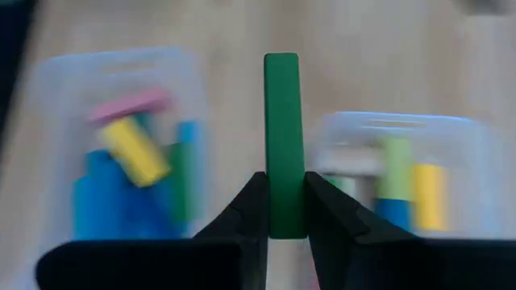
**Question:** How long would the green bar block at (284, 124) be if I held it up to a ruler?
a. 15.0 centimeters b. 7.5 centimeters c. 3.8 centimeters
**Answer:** b. 7.5 centimeters

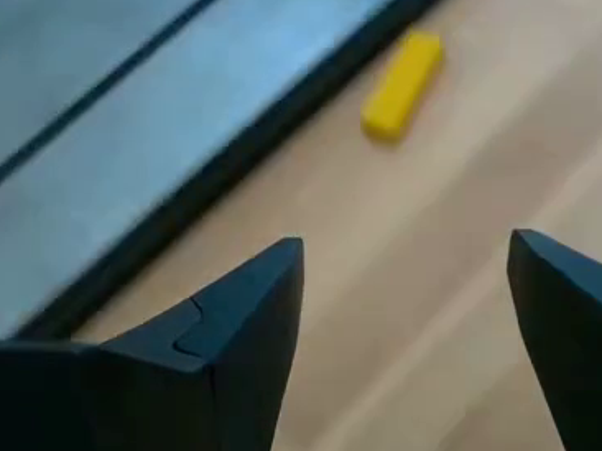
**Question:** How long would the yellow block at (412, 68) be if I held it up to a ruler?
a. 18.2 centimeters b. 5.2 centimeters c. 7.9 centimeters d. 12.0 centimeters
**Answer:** c. 7.9 centimeters

